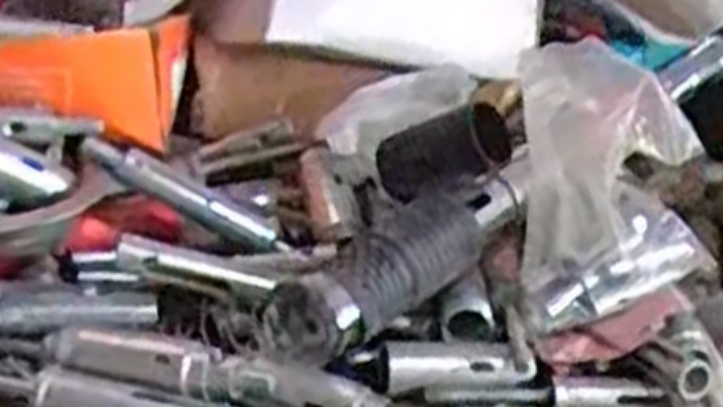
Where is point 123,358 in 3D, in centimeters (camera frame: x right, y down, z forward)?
(-9.9, 6.5, 52.7)

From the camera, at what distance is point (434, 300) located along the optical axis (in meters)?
0.59

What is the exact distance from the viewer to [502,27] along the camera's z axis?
74.9 cm

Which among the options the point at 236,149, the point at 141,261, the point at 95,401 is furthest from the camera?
the point at 236,149

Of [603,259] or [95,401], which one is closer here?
[95,401]

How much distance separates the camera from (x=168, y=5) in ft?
2.11

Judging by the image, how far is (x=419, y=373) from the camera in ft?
1.83

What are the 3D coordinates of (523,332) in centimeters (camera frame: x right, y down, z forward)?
(7.5, 6.0, 57.6)

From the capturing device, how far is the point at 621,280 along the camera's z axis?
584 mm

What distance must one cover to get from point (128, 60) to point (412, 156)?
14.7 cm

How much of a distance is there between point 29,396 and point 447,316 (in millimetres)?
192

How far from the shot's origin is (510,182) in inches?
24.48

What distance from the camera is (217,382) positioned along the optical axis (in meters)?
0.52

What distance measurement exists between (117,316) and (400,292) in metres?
0.13

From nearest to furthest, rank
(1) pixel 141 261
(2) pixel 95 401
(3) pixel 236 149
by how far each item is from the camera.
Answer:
(2) pixel 95 401
(1) pixel 141 261
(3) pixel 236 149

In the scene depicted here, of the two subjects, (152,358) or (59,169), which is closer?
(152,358)

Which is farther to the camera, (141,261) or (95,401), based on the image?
(141,261)

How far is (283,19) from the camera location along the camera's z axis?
0.67m

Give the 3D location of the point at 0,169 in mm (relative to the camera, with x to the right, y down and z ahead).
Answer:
(-162, -15, 571)

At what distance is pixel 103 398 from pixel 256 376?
0.06m

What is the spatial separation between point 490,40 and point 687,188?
0.15m

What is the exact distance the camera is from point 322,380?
52.9cm

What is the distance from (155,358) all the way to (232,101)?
0.657 ft
